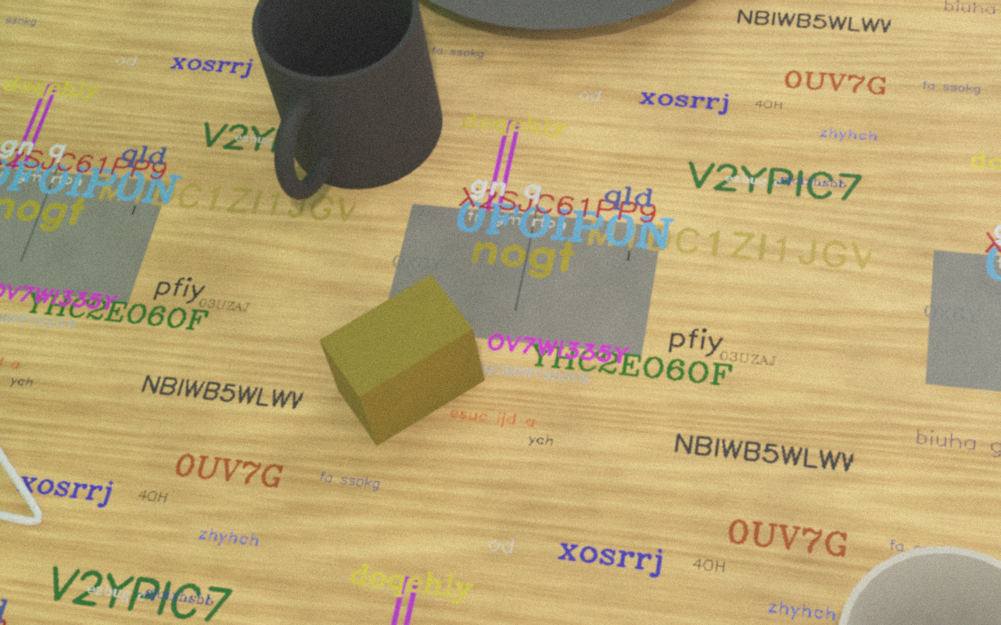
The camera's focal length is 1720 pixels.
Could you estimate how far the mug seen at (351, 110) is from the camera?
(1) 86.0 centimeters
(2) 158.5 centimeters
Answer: 1
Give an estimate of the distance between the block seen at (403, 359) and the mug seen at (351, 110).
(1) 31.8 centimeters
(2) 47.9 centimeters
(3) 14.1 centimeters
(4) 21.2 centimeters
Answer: 3
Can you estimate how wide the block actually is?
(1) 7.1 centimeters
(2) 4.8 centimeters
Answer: 1
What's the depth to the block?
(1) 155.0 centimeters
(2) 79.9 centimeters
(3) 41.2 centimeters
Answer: 2
